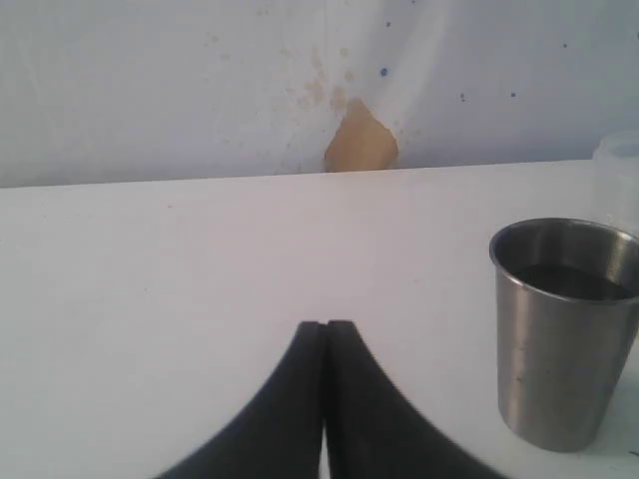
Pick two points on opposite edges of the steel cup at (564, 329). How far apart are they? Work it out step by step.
Actual size ≈ 14.0 cm
Edge pixels: (564, 219), (564, 452)
Size in pixels = 452 − 219 = 233 px
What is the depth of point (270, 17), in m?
0.656
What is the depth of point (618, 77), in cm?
68.5
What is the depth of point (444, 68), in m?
0.684
